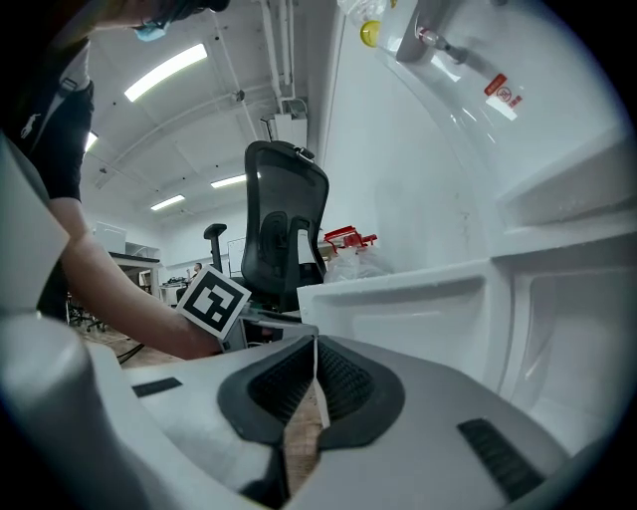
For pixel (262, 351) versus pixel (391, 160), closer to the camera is pixel (262, 351).
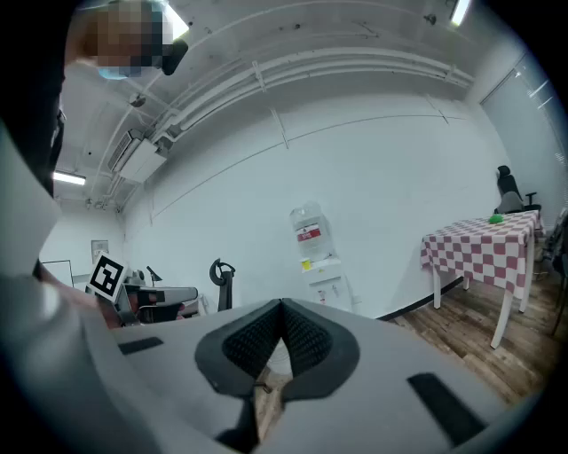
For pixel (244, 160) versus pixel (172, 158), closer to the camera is pixel (244, 160).
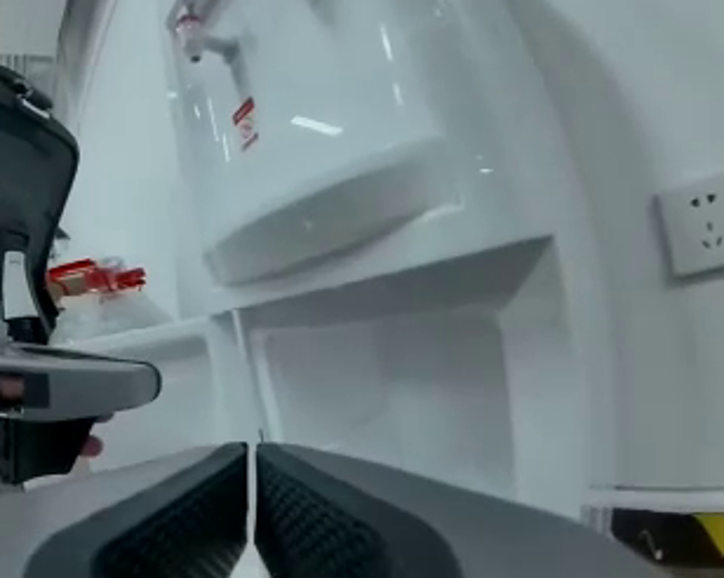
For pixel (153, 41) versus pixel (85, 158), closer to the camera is pixel (153, 41).
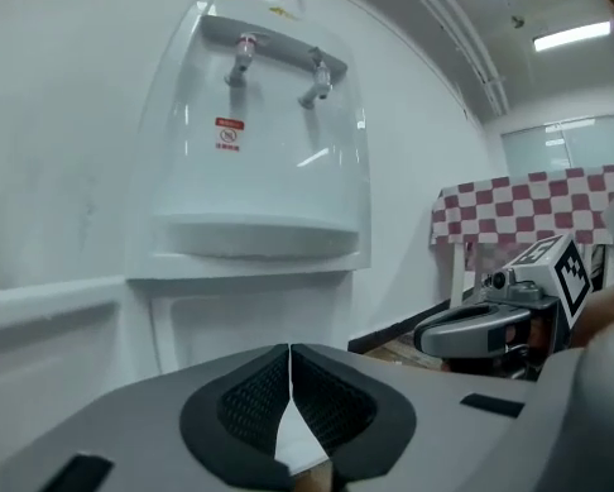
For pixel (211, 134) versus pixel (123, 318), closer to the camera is pixel (123, 318).
